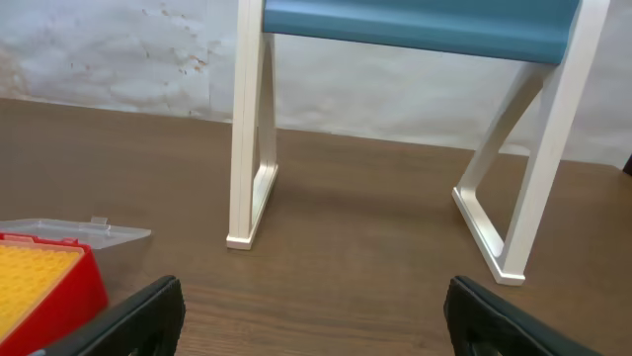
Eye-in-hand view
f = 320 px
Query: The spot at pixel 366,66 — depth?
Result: The spot at pixel 366,66 appears at a camera distance of 0.557 metres.
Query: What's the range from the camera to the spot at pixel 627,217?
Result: By my estimate, the spot at pixel 627,217 is 0.457 metres from the camera.
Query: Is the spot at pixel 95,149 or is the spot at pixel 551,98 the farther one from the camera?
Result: Comparing the spot at pixel 551,98 and the spot at pixel 95,149, the more distant object is the spot at pixel 95,149.
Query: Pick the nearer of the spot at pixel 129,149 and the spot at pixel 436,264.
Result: Between the spot at pixel 129,149 and the spot at pixel 436,264, the one closer to the camera is the spot at pixel 436,264.
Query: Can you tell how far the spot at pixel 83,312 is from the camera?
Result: The image puts the spot at pixel 83,312 at a depth of 0.241 metres.
